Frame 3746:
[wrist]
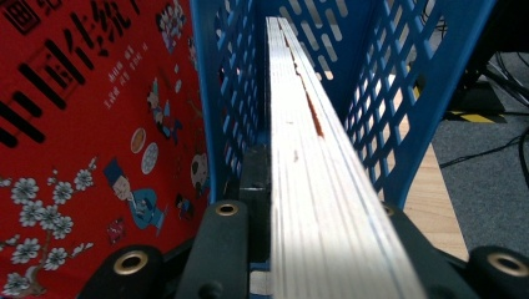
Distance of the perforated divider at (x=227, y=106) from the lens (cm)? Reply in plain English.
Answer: From the viewpoint of this photo, the perforated divider at (x=227, y=106) is 13.0 centimetres away.
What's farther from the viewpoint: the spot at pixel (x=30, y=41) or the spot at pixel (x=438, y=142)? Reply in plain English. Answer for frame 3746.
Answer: Between the spot at pixel (x=30, y=41) and the spot at pixel (x=438, y=142), the more distant from the lens is the spot at pixel (x=438, y=142).
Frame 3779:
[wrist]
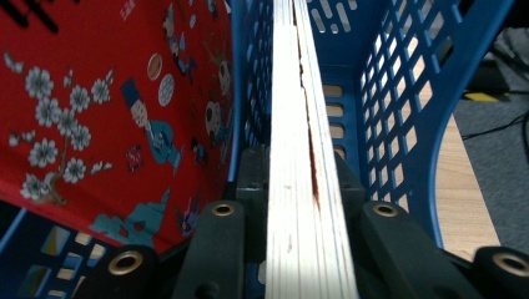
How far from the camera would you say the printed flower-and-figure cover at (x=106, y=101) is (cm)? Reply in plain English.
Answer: The range from the camera to the printed flower-and-figure cover at (x=106, y=101) is 8.8 centimetres.
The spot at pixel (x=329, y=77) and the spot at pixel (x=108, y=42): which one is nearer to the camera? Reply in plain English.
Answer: Between the spot at pixel (x=329, y=77) and the spot at pixel (x=108, y=42), the lens is nearest to the spot at pixel (x=108, y=42).
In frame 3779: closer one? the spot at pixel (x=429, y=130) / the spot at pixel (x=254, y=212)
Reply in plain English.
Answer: Comparing the spot at pixel (x=429, y=130) with the spot at pixel (x=254, y=212), the nearer to the camera is the spot at pixel (x=254, y=212).
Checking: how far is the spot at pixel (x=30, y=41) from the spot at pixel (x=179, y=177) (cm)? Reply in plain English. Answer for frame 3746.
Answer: The estimated distance from the spot at pixel (x=179, y=177) to the spot at pixel (x=30, y=41) is 9.5 centimetres.
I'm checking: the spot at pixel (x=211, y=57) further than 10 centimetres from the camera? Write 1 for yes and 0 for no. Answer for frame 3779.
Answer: 1
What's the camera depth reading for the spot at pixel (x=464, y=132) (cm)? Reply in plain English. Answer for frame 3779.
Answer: The estimated depth of the spot at pixel (x=464, y=132) from the camera is 97.5 centimetres.
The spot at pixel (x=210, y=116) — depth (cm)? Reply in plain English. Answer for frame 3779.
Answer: The distance from the camera to the spot at pixel (x=210, y=116) comes out to 17.0 centimetres.
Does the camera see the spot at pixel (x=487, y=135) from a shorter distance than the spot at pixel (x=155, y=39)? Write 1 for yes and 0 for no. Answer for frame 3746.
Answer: 0
